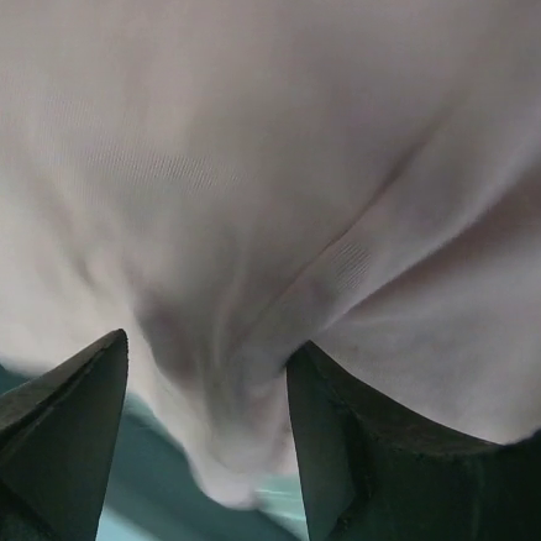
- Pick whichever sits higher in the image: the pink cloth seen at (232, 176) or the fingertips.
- the pink cloth seen at (232, 176)
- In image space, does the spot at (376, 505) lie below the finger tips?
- yes
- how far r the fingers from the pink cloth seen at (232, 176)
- 6 centimetres
